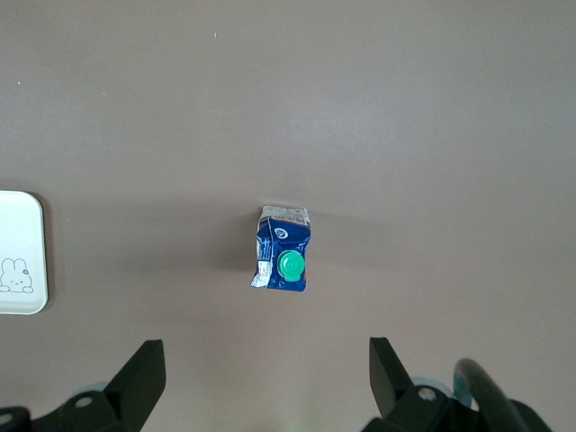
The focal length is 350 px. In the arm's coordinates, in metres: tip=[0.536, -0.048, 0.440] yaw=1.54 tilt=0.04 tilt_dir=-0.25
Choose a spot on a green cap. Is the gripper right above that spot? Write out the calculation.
Green cap: pixel (291, 261)
Where the gripper would land: (281, 231)
Offset right in the image ≈ 0.012 m
Offset up in the image ≈ -0.033 m
Image right, in the arm's axes = (cos(yaw), sin(yaw)) = (cos(1.54), sin(1.54)) = (0.031, 1.000)
Image up, in the arm's axes = (-sin(yaw), cos(yaw)) = (-1.000, 0.031)
Move = offset right * image right + offset up * image up = 0.012 * (0.031, 1.000) + (-0.033) * (-1.000, 0.031) = (0.033, 0.011) m
Goal = tip + move = (0.536, -0.048) + (0.033, 0.011) = (0.569, -0.037) m
Distance to move = sqrt(0.033^2 + 0.011^2) = 0.035 m
Lined up (within 0.02 m)? 0.035 >= 0.02, so no
